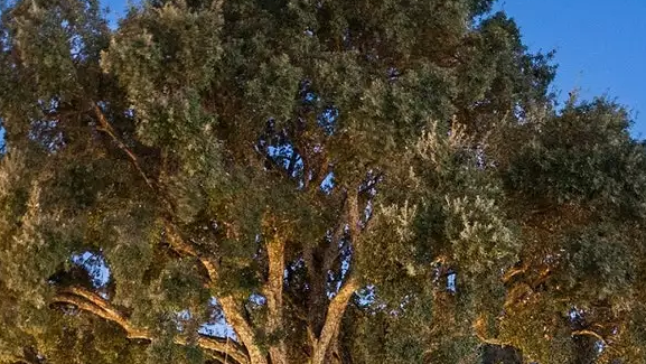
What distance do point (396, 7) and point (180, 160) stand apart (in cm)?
464

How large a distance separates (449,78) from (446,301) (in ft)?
11.5

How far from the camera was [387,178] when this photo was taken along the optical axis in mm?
19065

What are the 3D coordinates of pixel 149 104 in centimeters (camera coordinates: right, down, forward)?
(-256, -114, 1824)

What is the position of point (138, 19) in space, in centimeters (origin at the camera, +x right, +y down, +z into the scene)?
(-287, -252, 1926)

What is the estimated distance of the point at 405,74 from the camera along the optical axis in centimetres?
2003

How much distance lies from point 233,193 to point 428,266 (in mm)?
3145

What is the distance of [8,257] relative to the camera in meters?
18.0

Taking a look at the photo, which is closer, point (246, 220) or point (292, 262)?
point (246, 220)

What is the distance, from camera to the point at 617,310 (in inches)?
823

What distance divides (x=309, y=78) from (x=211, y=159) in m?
2.74

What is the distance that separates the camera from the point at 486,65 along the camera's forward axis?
2160 centimetres

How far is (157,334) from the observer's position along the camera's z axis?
61.0 ft

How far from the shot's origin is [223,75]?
1975cm

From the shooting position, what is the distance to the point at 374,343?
63.2ft

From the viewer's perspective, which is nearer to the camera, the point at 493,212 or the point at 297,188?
the point at 493,212

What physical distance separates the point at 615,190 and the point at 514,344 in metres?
3.23

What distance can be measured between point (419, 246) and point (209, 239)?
4021 mm

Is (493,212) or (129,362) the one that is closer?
(493,212)

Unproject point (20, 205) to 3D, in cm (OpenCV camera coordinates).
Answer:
(-456, 36, 1865)

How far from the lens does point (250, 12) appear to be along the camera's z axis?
20.9m
